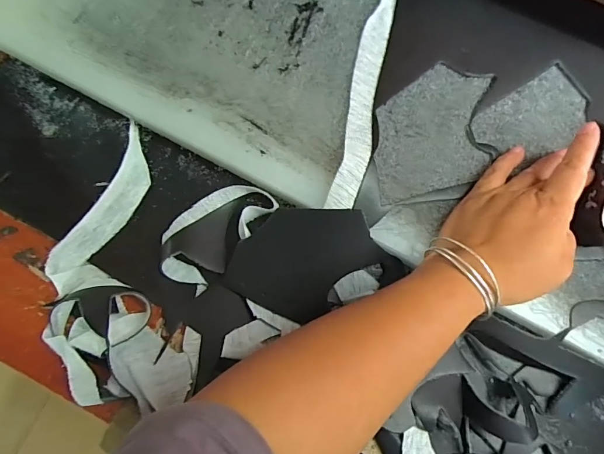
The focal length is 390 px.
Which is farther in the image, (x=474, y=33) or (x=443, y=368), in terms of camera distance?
(x=474, y=33)

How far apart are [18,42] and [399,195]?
0.38 meters

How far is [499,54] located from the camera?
0.36 metres

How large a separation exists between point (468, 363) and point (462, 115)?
216mm

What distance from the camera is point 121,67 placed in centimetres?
35.5

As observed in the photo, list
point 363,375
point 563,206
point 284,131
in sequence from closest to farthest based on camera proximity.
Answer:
point 363,375
point 563,206
point 284,131

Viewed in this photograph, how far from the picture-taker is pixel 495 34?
36.2 cm

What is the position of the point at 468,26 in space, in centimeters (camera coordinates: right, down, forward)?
(15.4, -18.5, 36.2)

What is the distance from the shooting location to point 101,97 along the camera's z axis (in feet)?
1.20

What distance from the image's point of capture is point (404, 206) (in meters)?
0.34

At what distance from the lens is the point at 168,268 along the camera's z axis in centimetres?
34.7

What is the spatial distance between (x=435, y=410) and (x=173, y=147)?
1.089 ft

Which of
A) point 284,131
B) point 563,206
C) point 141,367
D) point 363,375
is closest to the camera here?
point 363,375

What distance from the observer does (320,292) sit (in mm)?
338

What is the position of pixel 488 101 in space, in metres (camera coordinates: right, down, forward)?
(0.165, -0.111, 0.349)

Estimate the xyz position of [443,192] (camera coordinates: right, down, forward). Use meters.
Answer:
(0.122, -0.030, 0.339)

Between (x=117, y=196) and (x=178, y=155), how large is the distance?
2.67 inches

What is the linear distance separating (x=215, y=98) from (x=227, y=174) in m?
0.07

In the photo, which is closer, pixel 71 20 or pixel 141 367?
pixel 141 367

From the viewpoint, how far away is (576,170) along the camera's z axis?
28.0cm

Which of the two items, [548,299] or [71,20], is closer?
[548,299]

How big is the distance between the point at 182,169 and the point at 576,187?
0.33 m

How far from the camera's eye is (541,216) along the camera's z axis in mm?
272
